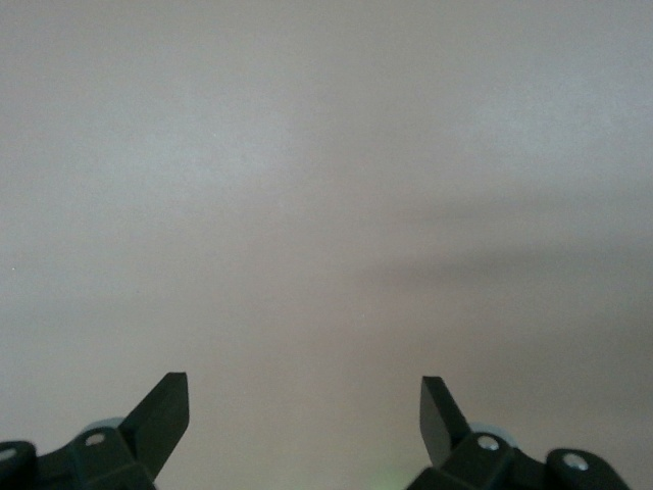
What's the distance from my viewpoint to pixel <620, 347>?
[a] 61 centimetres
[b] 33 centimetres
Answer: a
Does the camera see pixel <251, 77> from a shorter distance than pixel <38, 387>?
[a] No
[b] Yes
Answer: b
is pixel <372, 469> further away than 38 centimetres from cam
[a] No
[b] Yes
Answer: b
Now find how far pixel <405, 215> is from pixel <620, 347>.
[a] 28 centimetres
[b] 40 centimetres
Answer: b
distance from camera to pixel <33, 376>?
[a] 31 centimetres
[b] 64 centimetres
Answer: b
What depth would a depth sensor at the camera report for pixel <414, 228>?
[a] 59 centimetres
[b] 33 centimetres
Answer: a
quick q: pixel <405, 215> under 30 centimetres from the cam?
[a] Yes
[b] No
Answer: b
